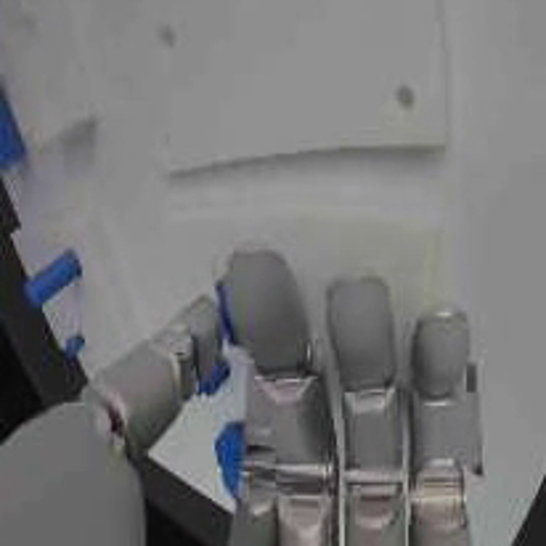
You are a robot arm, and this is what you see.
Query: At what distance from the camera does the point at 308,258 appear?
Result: roughly 12.8 centimetres
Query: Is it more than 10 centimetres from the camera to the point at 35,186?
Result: yes
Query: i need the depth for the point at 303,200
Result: roughly 13.0 centimetres
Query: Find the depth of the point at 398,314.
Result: roughly 11.6 centimetres
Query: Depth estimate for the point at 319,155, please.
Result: roughly 12.1 centimetres
